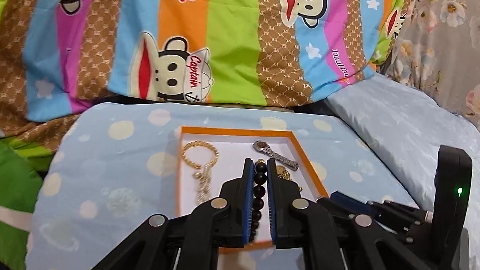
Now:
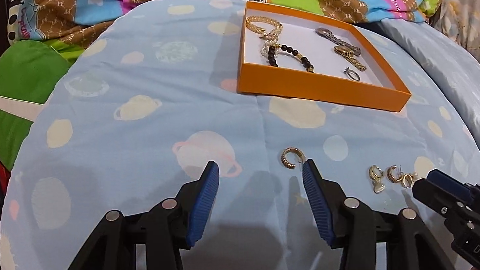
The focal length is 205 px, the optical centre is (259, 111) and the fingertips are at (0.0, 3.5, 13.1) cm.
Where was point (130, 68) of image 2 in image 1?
[89, 223]
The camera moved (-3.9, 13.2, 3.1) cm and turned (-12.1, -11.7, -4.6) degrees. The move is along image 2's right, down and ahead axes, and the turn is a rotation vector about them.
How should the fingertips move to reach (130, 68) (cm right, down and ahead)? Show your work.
In image 1: (89, 223)
Lens distortion: too large to triangulate
Estimated depth ≈ 19.3 cm
Right of the camera ≈ -14.5 cm
Down from the camera ≈ -4.8 cm
From the fingertips = (right, down, depth) - fingertips = (-14.5, -4.8, 19.3) - (0.0, 3.5, 13.1) = (-14.5, -8.3, 6.2) cm
Would closing now pinch that exact spot? no
